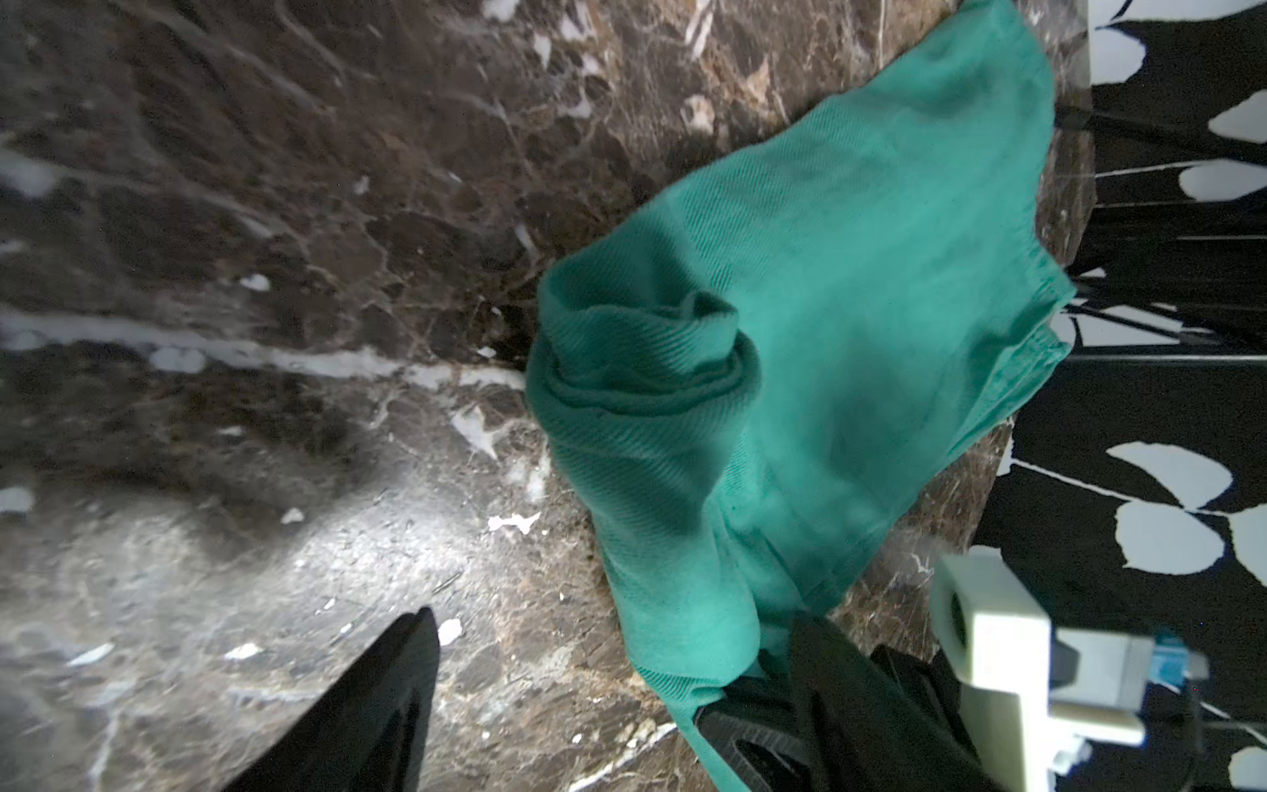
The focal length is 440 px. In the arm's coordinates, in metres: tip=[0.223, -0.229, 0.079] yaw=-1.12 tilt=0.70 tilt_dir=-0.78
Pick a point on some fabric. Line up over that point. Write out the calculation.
Fabric: pixel (794, 336)
Spot straight below the gripper: (500, 509)
Gap right in the picture ≈ 0.131 m
Gap up in the picture ≈ 0.043 m
Picture right, in the arm's axes = (cos(yaw), sin(yaw)) = (cos(-1.12), sin(-1.12)) = (0.436, -0.900)
Picture up, in the arm's axes = (-sin(yaw), cos(yaw)) = (0.900, 0.436)
Move = gap right × picture right + gap up × picture up = 0.131 × (0.436, -0.900) + 0.043 × (0.900, 0.436) = (0.096, -0.099) m
Goal = tip + move = (0.223, -0.229) + (0.096, -0.099) = (0.319, -0.328) m
Distance to move = √(0.096² + (-0.099)²) = 0.138 m
Lined up already (within 0.02 m)? 0.138 ≥ 0.02, so no
